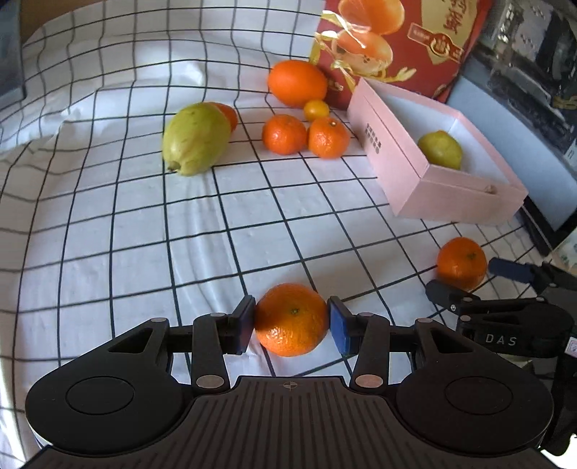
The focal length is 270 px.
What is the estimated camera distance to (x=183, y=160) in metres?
0.20

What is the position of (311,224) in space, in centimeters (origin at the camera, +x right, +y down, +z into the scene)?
(1.8, -1.2, 22.2)

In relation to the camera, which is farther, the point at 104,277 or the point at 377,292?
the point at 377,292

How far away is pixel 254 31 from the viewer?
306mm

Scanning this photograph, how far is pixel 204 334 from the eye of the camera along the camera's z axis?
83mm

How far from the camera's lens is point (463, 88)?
1.158ft

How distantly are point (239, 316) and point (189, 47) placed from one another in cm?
32.6

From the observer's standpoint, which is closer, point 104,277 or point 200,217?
point 104,277

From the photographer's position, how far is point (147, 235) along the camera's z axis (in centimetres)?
18.7

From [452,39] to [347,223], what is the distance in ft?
1.12

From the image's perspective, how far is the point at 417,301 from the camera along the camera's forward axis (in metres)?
0.20

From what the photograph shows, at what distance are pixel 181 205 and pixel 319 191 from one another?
0.12 meters

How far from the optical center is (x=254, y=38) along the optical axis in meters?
0.32

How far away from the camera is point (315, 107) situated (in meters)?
0.30

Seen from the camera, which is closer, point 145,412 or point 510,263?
point 145,412

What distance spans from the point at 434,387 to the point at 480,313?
128 millimetres

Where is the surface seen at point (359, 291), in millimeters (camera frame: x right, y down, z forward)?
(52, 39, 192)

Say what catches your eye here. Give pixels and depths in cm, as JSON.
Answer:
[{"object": "small yellow fruit", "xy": [316, 110], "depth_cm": 30.4}, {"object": "tangerine", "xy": [290, 319], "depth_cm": 12.7}, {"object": "green pear-like fruit", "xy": [195, 138], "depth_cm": 19.6}, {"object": "checked cloth", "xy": [144, 224], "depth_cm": 19.2}]
